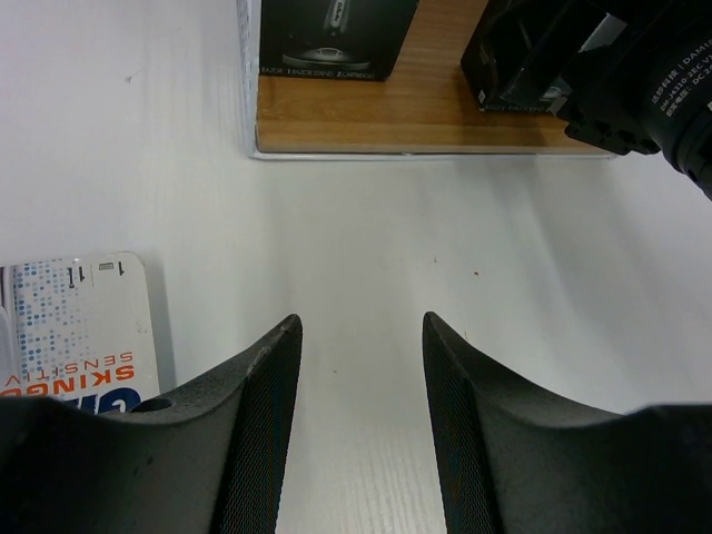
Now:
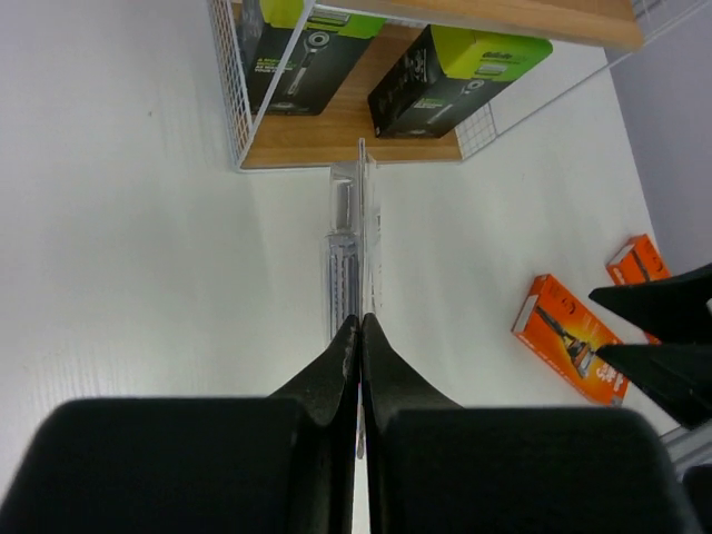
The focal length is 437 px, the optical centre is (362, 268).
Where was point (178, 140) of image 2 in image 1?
[165, 113]
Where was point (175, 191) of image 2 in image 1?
[147, 184]
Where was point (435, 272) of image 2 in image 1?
[600, 328]
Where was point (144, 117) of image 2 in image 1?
[118, 82]
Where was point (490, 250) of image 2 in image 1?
[690, 294]
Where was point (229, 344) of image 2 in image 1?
hidden
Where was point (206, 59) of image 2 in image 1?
[223, 17]
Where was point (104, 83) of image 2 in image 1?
[66, 39]
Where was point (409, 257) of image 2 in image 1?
[551, 301]
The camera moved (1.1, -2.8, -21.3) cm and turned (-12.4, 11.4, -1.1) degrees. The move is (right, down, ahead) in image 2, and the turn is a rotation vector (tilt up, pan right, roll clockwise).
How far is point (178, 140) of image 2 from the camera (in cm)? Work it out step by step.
Match in image 1: (165, 113)
Lens distortion: small
Without the rotation = (165, 113) rotated by (12.4, -11.4, 1.1) degrees = (19, -41)
Disparity in y = -41 − 140 = -181 px
Pixels from centre = -41 − 268 = -309 px
Depth = (focal length × move down − pixels from centre × move ahead) / disparity = (437 × (-2.8) − (-309) × (-21.3)) / (-181) = (-1223.6 − 6581.7) / (-181) = -7805.3 / (-181) = 43.1 cm
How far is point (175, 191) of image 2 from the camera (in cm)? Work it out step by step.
Match in image 1: (147, 184)
Lens distortion: small
Without the rotation = (147, 184) rotated by (12.4, -11.4, 1.1) degrees = (5, 54)
Disparity in x = 5 − 175 = -170 px
Pixels from centre = 5 − 362 = -357 px
Depth = (focal length × move right − pixels from centre × move ahead) / disparity = (437 × 1.1 − (-357) × (-21.3)) / (-170) = (480.7 − 7604.1) / (-170) = -7123.4 / (-170) = 41.9 cm
